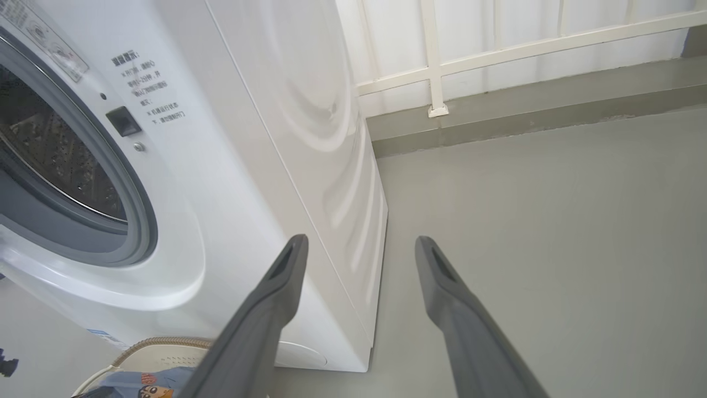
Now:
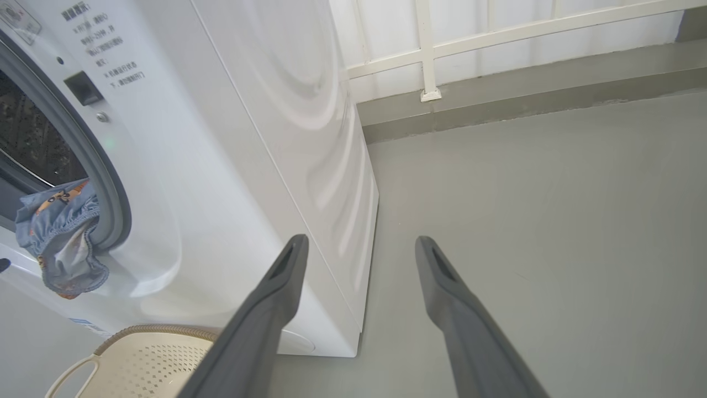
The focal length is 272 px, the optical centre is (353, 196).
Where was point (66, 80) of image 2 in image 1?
[107, 114]
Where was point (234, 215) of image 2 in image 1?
[257, 236]
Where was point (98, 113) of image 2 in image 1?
[135, 143]
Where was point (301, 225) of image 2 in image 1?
[317, 242]
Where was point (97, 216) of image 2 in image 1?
[125, 234]
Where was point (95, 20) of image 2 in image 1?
[142, 66]
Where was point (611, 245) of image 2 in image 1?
[620, 262]
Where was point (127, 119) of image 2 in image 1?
[165, 150]
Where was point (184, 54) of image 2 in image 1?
[219, 94]
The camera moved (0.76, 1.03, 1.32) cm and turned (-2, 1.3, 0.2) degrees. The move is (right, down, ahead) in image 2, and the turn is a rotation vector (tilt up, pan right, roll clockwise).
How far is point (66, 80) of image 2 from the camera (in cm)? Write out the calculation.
Same point in image 1: (107, 114)
Lens distortion: too large to triangulate
Estimated depth ≈ 15.9 cm
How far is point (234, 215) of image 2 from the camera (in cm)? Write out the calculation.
Same point in image 1: (257, 236)
Lens distortion: small
With the camera's turn undone = (257, 236) rotated by (2, -1.3, -0.2) degrees = (251, 227)
Parallax in x = 251 − 234 = 17 px
Pixels from centre = 251 − 353 = -102 px
Depth = (focal length × move right − pixels from centre × move ahead) ÷ parallax = (272 × 0.76 − (-102) × 1.32) ÷ 17 = (206.72 − (-134.64)) ÷ 17 = 341.36 ÷ 17 = 20.1 cm
